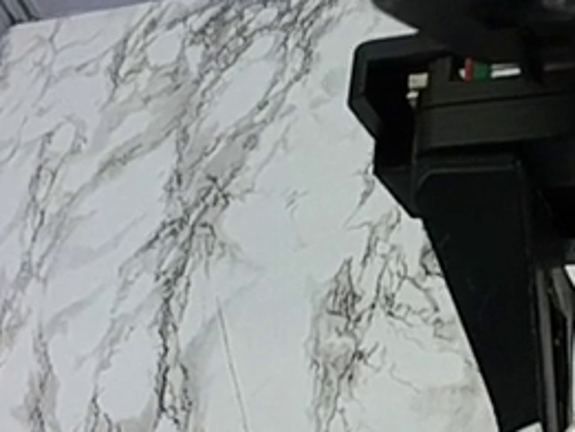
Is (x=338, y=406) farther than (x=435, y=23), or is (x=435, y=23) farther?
(x=338, y=406)

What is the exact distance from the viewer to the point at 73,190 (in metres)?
0.582

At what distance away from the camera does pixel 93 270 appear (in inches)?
20.38

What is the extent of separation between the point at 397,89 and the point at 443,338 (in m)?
0.271

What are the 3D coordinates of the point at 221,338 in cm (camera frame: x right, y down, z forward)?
(-4.1, 7.3, 44.5)

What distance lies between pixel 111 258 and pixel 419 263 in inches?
8.70

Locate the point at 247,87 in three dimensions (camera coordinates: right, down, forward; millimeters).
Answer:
(-32, -101, 584)

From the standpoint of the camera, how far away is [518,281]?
11.9 cm

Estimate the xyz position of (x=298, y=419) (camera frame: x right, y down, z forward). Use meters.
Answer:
(0.004, 0.110, 0.394)

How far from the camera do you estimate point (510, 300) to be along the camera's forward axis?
0.392 feet

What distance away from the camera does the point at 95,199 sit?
0.565m

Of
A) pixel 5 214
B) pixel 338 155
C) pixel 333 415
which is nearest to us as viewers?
pixel 333 415

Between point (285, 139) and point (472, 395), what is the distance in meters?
0.239

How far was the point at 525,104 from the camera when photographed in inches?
4.81

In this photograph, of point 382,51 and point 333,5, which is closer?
point 382,51

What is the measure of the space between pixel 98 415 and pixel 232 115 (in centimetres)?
24.6

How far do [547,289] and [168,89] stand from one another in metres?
0.523

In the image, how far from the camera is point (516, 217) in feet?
0.391

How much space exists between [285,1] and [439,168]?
21.60 inches

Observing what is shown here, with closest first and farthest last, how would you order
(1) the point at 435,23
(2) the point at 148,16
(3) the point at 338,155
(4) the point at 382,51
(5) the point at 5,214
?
(1) the point at 435,23, (4) the point at 382,51, (3) the point at 338,155, (5) the point at 5,214, (2) the point at 148,16

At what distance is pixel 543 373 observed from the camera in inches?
4.71

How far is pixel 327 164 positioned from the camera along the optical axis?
19.75 inches
